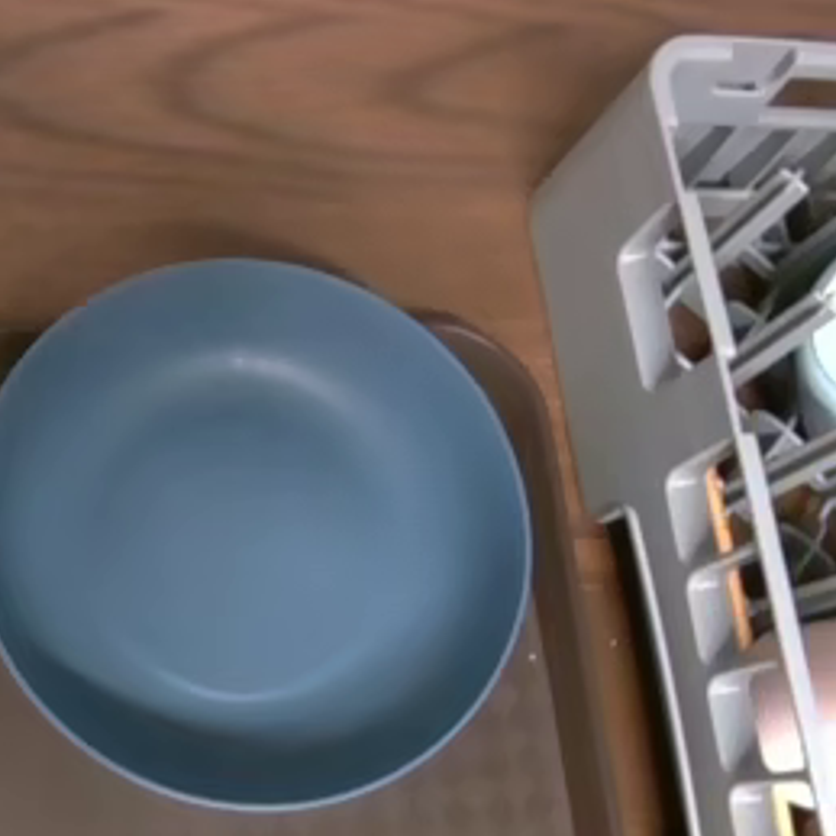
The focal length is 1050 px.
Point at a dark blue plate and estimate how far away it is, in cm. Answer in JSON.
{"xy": [246, 518], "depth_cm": 41.7}
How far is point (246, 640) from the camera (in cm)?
40.5
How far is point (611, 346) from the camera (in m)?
0.429
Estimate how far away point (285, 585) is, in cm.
41.4
